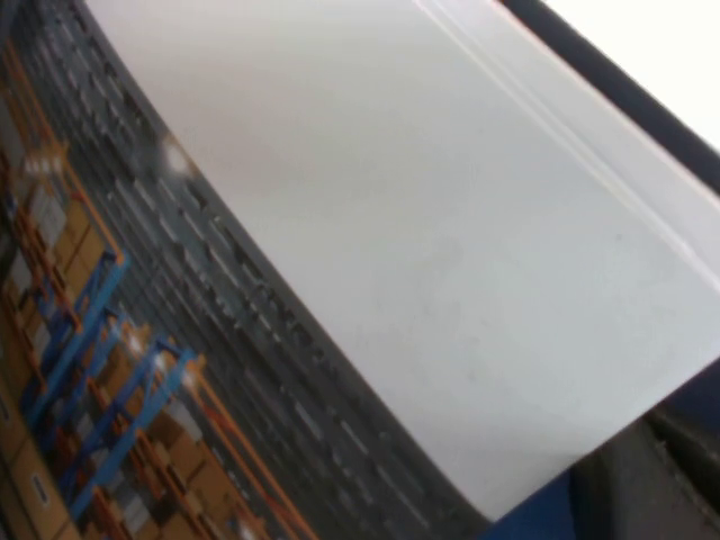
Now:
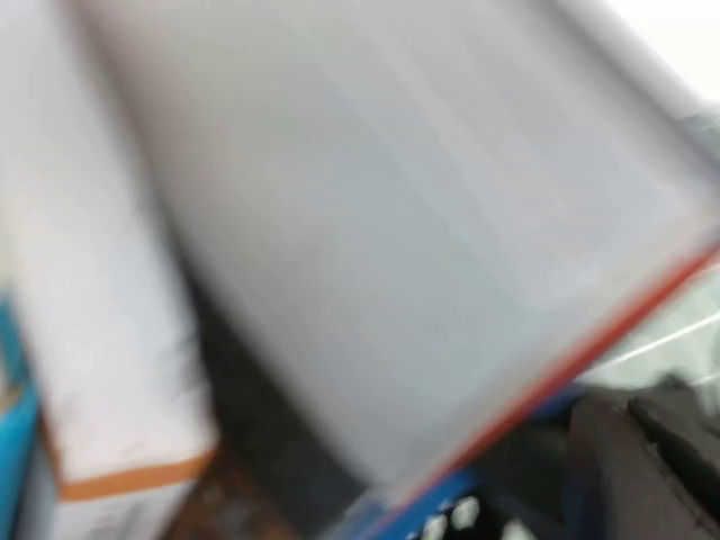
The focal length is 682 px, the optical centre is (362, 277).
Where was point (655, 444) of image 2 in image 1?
on the gripper
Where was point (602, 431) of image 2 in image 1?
on the gripper
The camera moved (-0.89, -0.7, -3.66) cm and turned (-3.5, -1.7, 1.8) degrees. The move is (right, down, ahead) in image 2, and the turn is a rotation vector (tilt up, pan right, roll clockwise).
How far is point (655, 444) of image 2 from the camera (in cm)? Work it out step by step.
Same point in image 1: it moves with the camera, so can't triangulate
Depth: about 9.7 cm
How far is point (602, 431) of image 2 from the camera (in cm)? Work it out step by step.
Same point in image 1: it moves with the camera, so can't triangulate
Depth: about 10.0 cm
